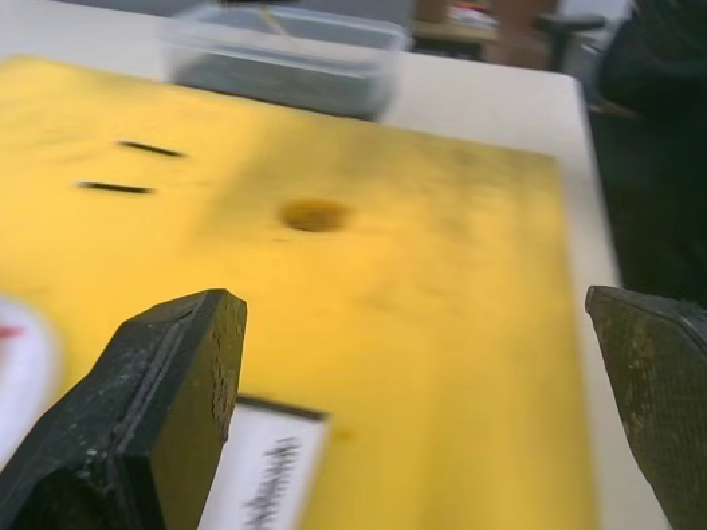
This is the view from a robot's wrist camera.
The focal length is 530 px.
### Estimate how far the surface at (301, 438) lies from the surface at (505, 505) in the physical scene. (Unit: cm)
Estimated: 7.6 cm.

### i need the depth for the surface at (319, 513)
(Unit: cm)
17.7 cm, roughly.

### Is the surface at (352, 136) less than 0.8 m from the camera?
yes

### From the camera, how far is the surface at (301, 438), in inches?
That's 7.5 in.

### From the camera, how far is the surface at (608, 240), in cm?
I'd say 32.9 cm.

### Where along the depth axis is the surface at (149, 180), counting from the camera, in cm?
The surface at (149, 180) sits about 33.7 cm away.

